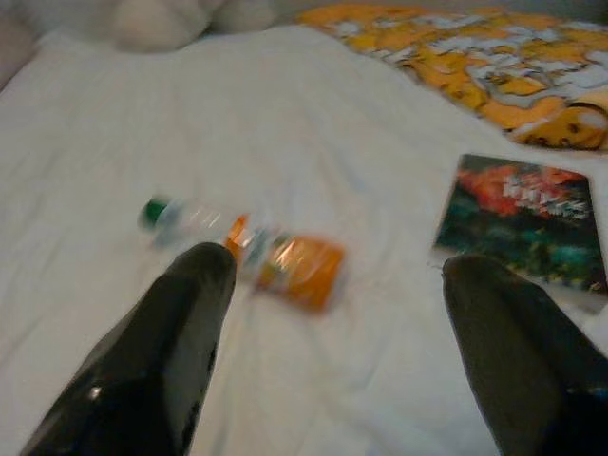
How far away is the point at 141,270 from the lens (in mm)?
332

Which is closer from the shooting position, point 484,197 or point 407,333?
point 407,333

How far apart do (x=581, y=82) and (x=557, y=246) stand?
520 millimetres

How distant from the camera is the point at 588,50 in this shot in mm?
857

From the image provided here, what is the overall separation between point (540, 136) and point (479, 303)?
1.819 ft

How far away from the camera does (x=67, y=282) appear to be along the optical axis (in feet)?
1.047

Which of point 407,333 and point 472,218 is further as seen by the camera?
point 472,218

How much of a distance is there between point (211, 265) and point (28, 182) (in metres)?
0.457

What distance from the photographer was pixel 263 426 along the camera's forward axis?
246 mm

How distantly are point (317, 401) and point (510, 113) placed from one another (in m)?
0.542

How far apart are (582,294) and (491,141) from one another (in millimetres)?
279

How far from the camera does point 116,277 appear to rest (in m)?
0.325

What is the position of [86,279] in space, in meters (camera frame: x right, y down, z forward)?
(-0.185, 0.042, 0.323)

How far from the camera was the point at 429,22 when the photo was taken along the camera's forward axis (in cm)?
100.2

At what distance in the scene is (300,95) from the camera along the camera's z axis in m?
0.643

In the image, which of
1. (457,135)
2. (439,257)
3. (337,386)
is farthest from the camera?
(457,135)

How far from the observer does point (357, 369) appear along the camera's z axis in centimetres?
27.6

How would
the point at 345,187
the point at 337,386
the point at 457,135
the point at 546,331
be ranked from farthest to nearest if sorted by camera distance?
the point at 457,135 → the point at 345,187 → the point at 337,386 → the point at 546,331

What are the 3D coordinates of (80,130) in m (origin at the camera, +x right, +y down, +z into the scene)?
(-0.318, -0.139, 0.535)

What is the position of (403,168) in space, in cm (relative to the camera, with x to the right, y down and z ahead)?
(11.8, -7.5, 47.4)

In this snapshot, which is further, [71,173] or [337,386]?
[71,173]

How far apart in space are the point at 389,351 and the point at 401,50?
73.7 centimetres

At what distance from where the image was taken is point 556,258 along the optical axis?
1.141 ft
